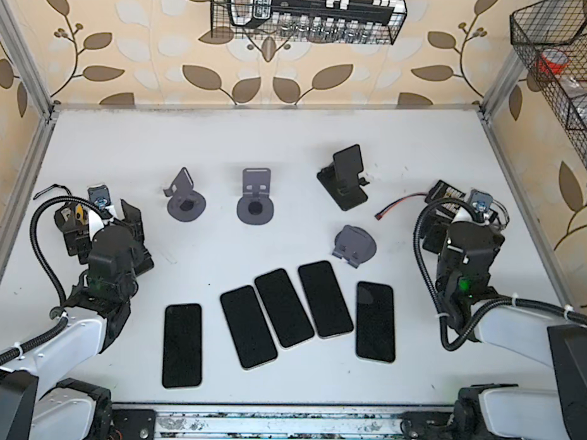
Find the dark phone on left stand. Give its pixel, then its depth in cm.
(253, 338), 85.2 cm
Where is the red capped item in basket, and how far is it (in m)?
(552, 61), 0.891 m
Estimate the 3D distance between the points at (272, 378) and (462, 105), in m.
0.870
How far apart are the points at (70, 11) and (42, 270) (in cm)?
61.3
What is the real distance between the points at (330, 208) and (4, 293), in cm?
69.9
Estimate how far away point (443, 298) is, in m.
0.710
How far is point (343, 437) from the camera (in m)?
0.760
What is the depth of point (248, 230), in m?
0.999
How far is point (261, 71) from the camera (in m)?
1.184
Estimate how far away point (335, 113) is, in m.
1.221
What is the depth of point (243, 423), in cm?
77.2
